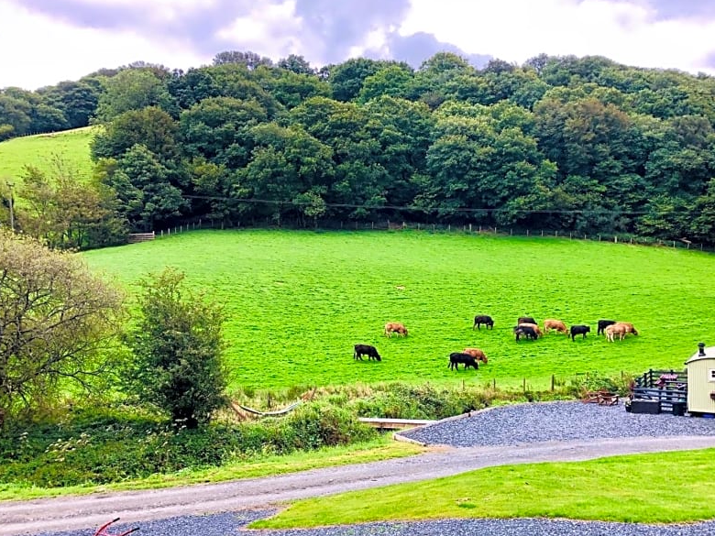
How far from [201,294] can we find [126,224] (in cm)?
4113

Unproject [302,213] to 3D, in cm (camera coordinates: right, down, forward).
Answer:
(-601, -596, 7105)

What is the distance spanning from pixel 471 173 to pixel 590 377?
142 feet

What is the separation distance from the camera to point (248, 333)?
38785 millimetres

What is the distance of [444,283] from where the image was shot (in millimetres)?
50901

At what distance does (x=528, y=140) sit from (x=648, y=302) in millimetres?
31058

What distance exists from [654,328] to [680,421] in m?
16.2

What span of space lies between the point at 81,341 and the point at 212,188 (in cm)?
4616

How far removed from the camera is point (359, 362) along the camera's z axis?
35.1 m

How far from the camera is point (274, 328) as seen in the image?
4013 centimetres

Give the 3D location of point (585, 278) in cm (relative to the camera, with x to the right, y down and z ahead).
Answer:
(1899, 92, 5279)

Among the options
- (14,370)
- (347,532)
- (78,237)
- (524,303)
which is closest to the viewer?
(347,532)

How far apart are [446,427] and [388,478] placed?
7.16 meters

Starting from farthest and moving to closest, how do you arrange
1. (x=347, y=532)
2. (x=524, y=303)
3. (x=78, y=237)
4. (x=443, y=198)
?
(x=443, y=198), (x=78, y=237), (x=524, y=303), (x=347, y=532)

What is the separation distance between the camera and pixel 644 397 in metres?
28.6

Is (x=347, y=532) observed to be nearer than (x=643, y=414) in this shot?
Yes

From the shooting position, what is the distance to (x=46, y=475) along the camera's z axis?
21302 mm

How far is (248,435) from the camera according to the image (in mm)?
24298

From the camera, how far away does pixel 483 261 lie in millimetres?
58862

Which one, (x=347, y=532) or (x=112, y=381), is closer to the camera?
(x=347, y=532)

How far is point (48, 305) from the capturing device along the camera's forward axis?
84.0 feet

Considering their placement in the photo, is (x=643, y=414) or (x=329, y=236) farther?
(x=329, y=236)

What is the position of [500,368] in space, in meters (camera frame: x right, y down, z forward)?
(7.80, 5.48, 34.41)
